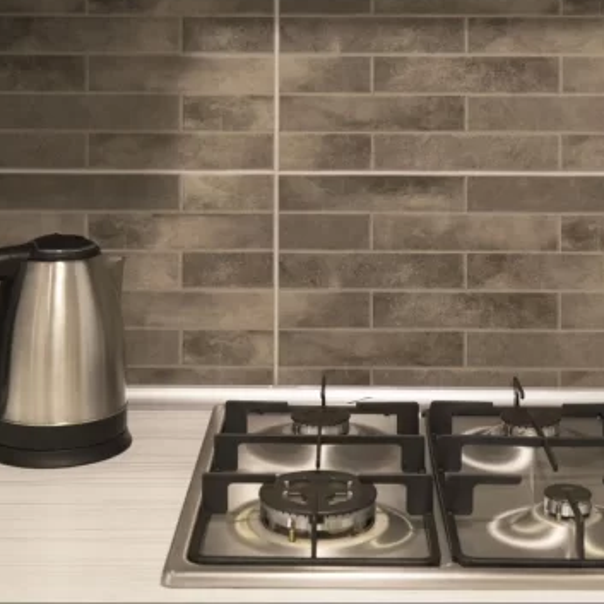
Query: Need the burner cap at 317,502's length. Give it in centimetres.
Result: Approximately 11 centimeters
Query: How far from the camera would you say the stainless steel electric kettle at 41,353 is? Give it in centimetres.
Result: Approximately 189 centimeters
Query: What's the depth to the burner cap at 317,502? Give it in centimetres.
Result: Approximately 172 centimeters
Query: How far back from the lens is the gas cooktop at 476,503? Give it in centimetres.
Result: Approximately 181 centimeters
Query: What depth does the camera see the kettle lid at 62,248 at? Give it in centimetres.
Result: Approximately 190 centimeters
